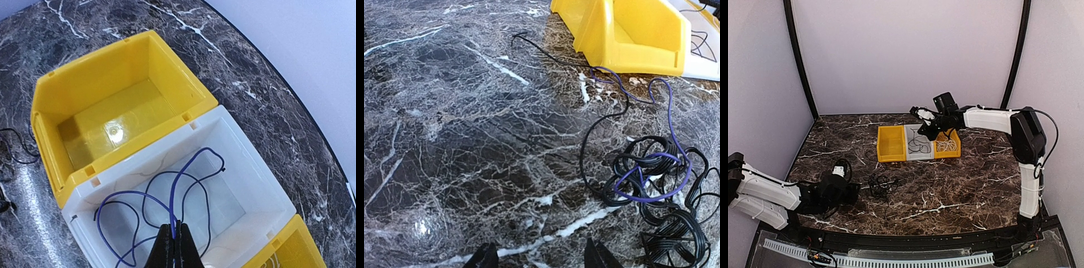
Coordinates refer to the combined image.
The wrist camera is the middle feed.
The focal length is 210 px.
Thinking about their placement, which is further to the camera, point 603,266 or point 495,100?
point 495,100

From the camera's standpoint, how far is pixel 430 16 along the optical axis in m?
0.22

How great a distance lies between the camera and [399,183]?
12.0 cm

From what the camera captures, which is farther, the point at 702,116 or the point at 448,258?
the point at 702,116

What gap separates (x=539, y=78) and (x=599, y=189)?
0.11 meters

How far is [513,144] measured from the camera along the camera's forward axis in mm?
153

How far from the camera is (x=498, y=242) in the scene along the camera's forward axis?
11.7 cm

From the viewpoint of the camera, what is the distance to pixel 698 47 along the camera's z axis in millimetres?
264

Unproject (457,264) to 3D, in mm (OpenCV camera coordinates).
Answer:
(-51, 78, 104)

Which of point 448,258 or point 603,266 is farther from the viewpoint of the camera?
point 448,258

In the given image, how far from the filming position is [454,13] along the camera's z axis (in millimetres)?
229

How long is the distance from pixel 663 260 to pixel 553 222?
0.10 meters

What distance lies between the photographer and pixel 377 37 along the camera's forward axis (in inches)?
7.37

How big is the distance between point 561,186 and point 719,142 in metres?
0.23

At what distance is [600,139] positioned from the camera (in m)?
0.17

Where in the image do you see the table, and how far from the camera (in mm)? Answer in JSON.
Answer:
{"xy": [467, 144], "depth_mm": 146}

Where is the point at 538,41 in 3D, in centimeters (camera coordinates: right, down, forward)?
(-0.4, -10.2, 22.2)

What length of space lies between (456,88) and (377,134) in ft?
0.25
